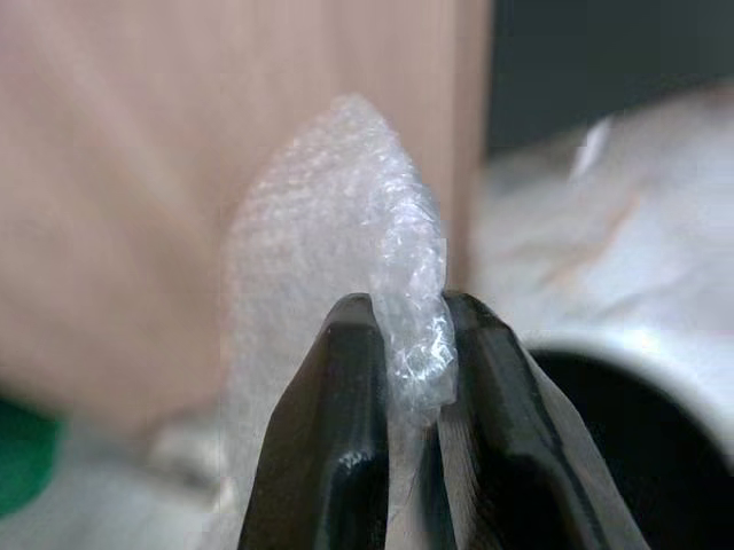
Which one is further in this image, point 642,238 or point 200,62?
point 642,238

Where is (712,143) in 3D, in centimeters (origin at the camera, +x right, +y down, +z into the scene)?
(69.5, -26.1, 95.2)

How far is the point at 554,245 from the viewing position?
887mm

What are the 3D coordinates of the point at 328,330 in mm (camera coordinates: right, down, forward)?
(-7, 9, 74)

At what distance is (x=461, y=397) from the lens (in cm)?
7.0

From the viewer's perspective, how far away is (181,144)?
37.4 cm

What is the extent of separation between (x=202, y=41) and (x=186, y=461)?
29.22 inches

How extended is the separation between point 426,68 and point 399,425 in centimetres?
38.0

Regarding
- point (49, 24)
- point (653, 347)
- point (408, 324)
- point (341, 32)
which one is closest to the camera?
point (408, 324)

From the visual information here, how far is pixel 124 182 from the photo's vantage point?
38.2 cm

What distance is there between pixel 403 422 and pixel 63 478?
1021 millimetres

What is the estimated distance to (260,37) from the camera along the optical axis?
1.088 ft

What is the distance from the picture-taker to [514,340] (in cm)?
7.2

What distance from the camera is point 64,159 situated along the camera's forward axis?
1.154 feet

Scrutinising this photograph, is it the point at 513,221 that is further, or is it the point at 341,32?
the point at 513,221

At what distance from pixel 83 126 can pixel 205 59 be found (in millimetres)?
102

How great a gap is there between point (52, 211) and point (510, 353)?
423 millimetres

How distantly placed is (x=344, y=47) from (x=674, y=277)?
75.6 cm

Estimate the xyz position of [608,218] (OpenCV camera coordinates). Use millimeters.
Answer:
(459, -104, 903)

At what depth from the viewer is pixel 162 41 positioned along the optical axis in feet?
1.022

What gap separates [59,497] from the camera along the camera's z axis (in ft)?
2.766

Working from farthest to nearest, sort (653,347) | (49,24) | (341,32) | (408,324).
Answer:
(653,347), (341,32), (49,24), (408,324)

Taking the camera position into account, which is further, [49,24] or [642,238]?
[642,238]
